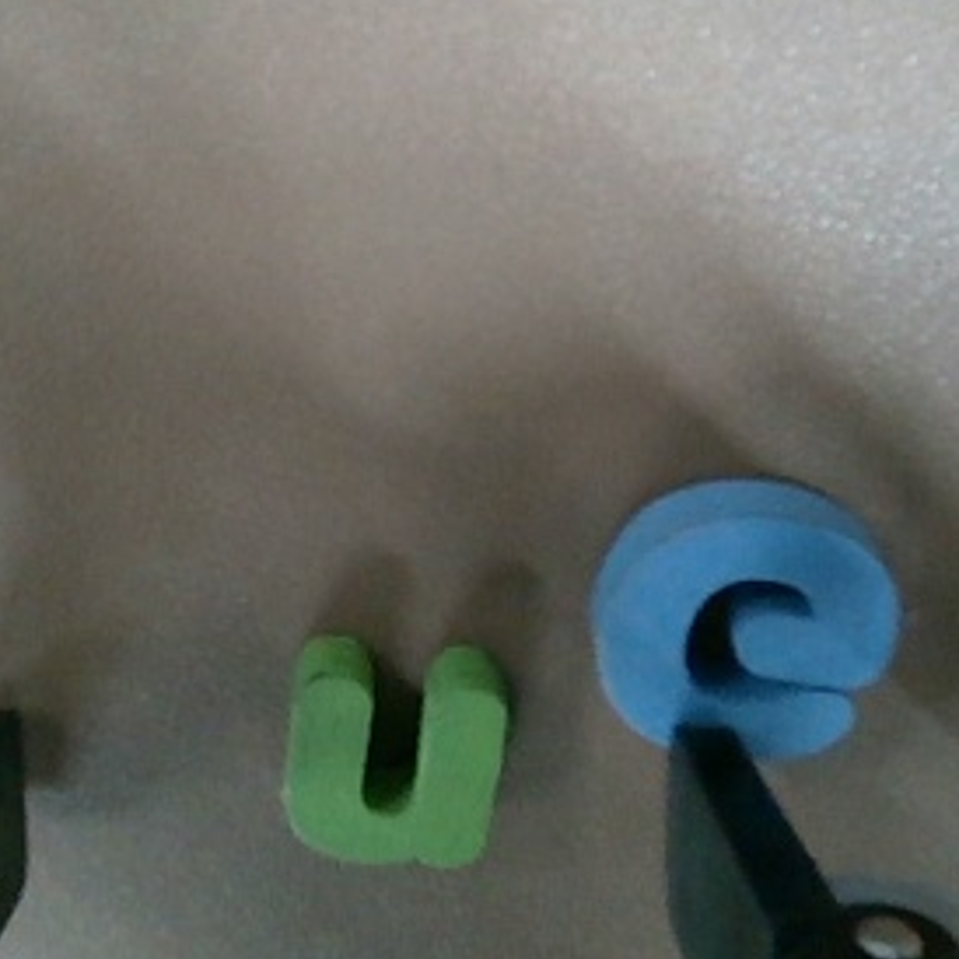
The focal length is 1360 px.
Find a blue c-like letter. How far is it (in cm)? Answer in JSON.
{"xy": [747, 621], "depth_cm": 13.6}
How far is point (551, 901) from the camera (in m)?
0.158
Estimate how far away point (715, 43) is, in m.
0.128
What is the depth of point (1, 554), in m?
0.141
